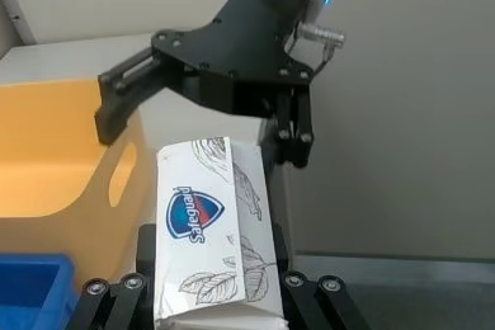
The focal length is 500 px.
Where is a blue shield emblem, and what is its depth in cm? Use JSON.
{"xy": [193, 207], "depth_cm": 15.3}
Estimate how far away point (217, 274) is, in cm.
13.9
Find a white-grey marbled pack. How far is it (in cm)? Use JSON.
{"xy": [211, 249], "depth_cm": 14.3}
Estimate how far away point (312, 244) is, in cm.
113.3
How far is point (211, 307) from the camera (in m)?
0.135
